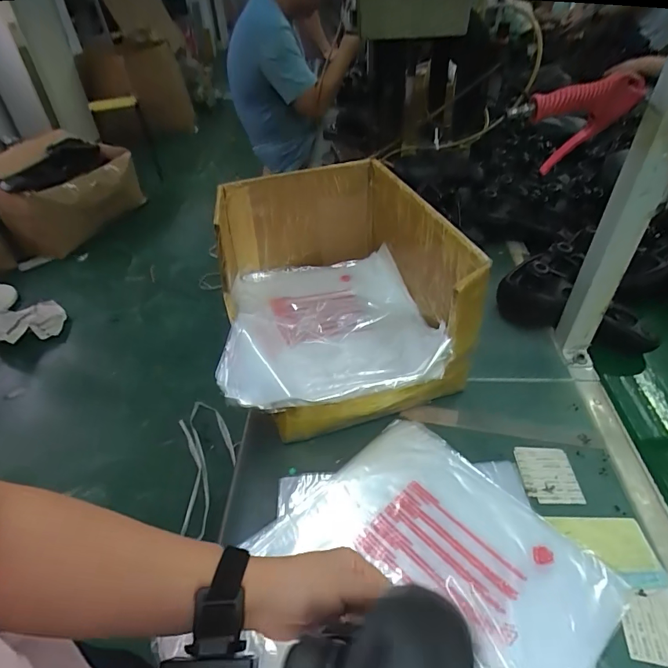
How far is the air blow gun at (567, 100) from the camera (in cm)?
51.9
